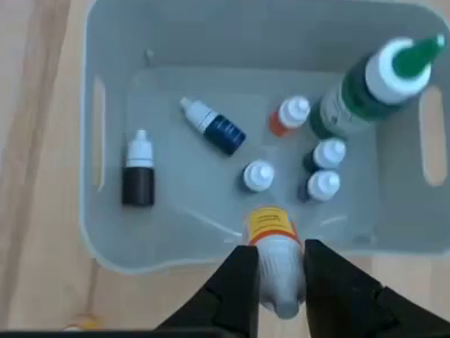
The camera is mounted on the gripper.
If the larger green-topped bottle at pixel [387, 79] is dragged toward the small dark food coloring bottle at pixel [139, 179], which side of the larger green-topped bottle at pixel [387, 79] leads, right or left? Return JSON.
Answer: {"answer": "left"}
Should I advise someone starting from the small dark food coloring bottle at pixel [139, 179] to search to the left in the image for the larger green-topped bottle at pixel [387, 79]? Return JSON.
Answer: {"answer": "no"}
